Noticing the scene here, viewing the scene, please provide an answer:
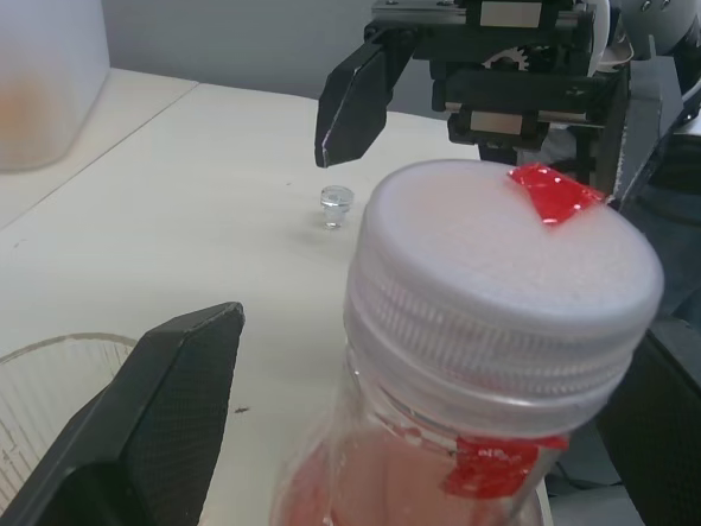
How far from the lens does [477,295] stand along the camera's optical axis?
0.184 feet

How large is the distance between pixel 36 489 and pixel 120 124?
554 mm

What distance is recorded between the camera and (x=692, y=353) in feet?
0.216

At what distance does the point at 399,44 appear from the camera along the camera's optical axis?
0.511 ft

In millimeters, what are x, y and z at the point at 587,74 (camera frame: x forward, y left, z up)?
(150, -77, 61)

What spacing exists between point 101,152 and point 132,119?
0.294 ft

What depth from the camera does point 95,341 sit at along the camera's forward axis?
165mm

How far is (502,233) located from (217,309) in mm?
53

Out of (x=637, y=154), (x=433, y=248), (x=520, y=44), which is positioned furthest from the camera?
(x=520, y=44)

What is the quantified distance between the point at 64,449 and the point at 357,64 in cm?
12.5

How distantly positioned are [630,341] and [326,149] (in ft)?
0.302

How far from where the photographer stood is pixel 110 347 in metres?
0.166

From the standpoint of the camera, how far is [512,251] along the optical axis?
6.3 cm

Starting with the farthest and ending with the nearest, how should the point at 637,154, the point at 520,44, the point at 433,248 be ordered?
the point at 520,44, the point at 637,154, the point at 433,248

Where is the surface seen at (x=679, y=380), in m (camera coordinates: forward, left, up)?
(0.063, -0.046, -0.016)

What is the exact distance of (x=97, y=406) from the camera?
0.062 metres

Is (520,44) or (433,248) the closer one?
(433,248)

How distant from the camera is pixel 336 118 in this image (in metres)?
0.135

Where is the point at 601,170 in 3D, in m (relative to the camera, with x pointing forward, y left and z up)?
(0.118, -0.064, 0.023)

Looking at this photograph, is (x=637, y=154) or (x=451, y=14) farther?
(x=451, y=14)

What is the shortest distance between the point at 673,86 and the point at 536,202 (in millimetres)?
90

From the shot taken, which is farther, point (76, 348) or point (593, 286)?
point (76, 348)

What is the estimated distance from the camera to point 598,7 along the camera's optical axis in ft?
0.525
